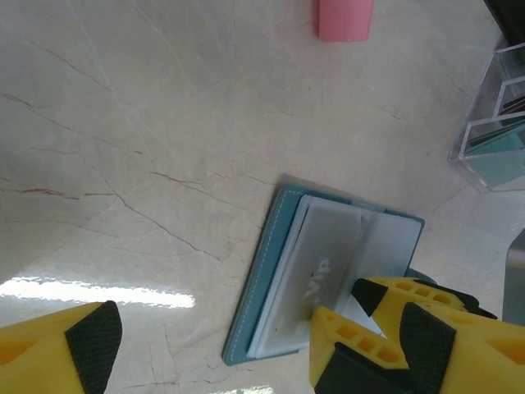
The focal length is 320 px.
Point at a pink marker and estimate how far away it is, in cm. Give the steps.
Position in the image: (345, 20)
Opposite edges: (319, 20), (370, 20)
Apparent size = 370 - 319 = 51 px
True size ≈ 2.2 cm
Depth = focal length · true size / apparent size = 320 · 2.2 / 51 = 13.8 cm
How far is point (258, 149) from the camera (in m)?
0.150
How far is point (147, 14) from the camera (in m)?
0.107
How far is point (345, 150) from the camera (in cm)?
18.5
